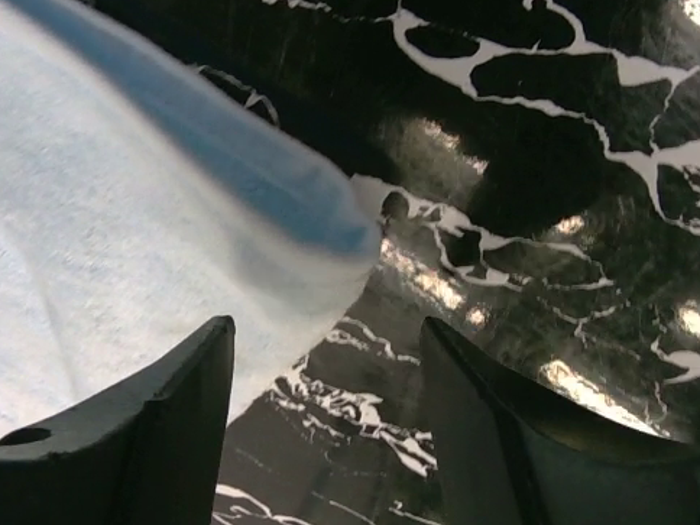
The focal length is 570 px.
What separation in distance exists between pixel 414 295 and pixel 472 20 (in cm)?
7.8

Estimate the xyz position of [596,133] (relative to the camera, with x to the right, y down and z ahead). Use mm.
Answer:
(50, -26, 116)

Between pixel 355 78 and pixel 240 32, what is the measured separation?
0.090 feet

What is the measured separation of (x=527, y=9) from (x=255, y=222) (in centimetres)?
8.1

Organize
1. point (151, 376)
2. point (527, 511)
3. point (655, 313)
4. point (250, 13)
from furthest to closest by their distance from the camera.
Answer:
1. point (655, 313)
2. point (250, 13)
3. point (151, 376)
4. point (527, 511)

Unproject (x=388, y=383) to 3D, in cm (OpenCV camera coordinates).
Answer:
(1.3, 4.2, 19.5)

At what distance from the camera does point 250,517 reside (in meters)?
0.32

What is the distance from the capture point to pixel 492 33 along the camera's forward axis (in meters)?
0.11

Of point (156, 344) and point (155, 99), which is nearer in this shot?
point (155, 99)

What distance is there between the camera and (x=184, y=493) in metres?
0.10

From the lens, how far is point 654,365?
0.15 metres

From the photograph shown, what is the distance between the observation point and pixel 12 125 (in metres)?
0.16

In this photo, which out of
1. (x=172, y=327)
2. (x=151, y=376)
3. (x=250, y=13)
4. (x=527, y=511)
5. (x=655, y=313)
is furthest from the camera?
(x=172, y=327)

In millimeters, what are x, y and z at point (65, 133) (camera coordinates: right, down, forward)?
(-80, -36, 155)

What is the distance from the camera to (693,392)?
15.6cm

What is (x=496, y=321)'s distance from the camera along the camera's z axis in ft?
0.53

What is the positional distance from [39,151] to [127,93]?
1.85 inches

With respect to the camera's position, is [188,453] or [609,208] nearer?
[188,453]

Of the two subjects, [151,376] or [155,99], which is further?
[155,99]

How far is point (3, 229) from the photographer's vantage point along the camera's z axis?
19.3 centimetres

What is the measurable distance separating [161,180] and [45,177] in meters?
0.04

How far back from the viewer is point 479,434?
9.2 centimetres

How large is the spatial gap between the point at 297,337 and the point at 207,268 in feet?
0.12
